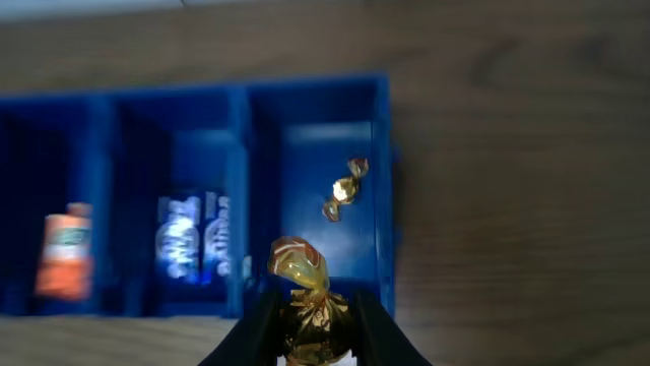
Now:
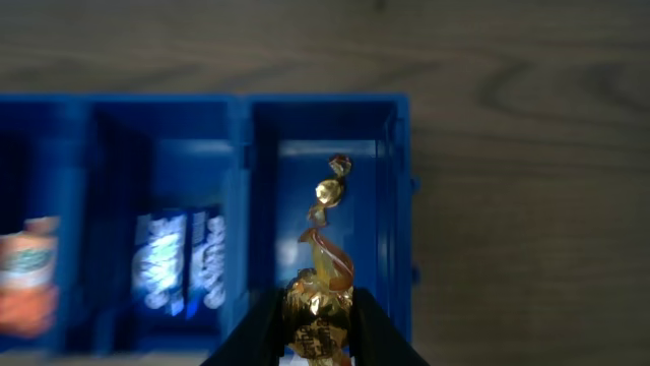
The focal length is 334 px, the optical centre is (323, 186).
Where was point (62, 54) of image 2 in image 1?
[91, 60]
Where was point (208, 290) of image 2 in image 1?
[220, 259]
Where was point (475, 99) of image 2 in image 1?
[466, 78]
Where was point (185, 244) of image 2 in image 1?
[199, 221]
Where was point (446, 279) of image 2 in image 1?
[440, 249]
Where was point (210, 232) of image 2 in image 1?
[221, 208]
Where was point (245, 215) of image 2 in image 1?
[246, 188]
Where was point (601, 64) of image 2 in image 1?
[593, 37]
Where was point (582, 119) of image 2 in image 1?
[573, 92]
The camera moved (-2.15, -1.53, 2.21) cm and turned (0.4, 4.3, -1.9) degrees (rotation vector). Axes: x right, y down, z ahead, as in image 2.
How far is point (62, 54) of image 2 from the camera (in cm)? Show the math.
Match in image 1: (91, 60)
Lens distortion: small
Without the rotation = (91, 60) rotated by (-0.4, -4.3, 1.9) degrees = (57, 47)
Parallax in y = 47 - 54 = -7 px, too small to triangulate
Depth ≈ 28.7 cm
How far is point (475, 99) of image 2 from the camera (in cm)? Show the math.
Match in image 1: (466, 78)
Lens distortion: small
Without the rotation = (466, 78) rotated by (-0.4, -4.3, 1.9) degrees = (440, 88)
Parallax in x = 440 - 475 = -35 px
Pixels from centre = 440 - 323 = 117 px
Depth = (focal length * move right - pixels from centre * move ahead) / parallax = (334 * (-2.15) - 117 * 2.21) / (-35) = (-718.1 - 258.57) / (-35) = -976.67 / (-35) = 27.9 cm
